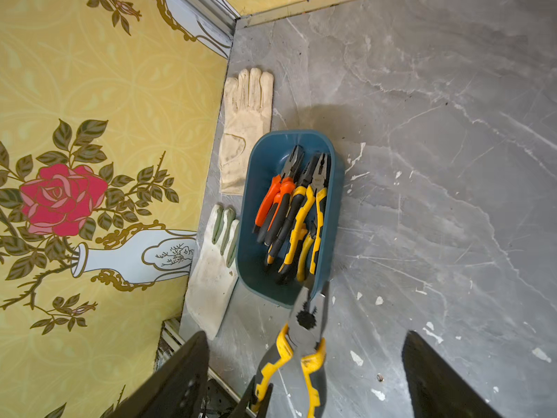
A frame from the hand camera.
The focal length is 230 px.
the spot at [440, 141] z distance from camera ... 28.5 centimetres
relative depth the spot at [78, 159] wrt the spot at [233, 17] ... -11.4 centimetres
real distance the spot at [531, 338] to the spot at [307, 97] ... 42.3 centimetres
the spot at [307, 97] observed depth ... 41.3 centimetres
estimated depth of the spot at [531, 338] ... 22.2 centimetres
